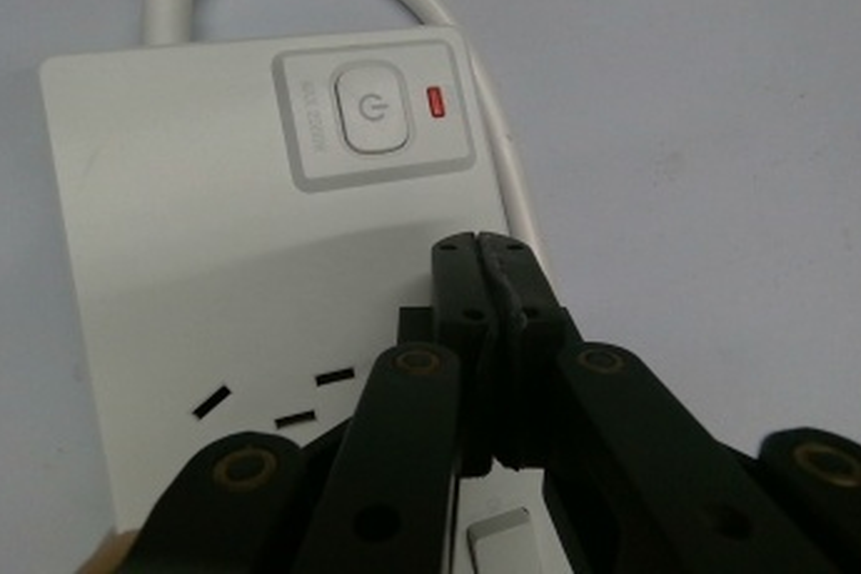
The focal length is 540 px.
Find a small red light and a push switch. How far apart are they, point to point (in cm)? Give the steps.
Small red light: at (437, 106), depth ≈ 11.5 cm
Push switch: at (368, 83), depth ≈ 11.1 cm
Gap in the image plane ≈ 1.5 cm
Depth gap = 11.5 - 11.1 = 0.4 cm
Straight-line distance = √(gap in the image plane² + depth gap²) = √(1.5² + 0.4²) = 1.6 cm
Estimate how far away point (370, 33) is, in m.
0.11
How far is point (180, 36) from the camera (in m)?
0.12
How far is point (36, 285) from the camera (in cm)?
11.6
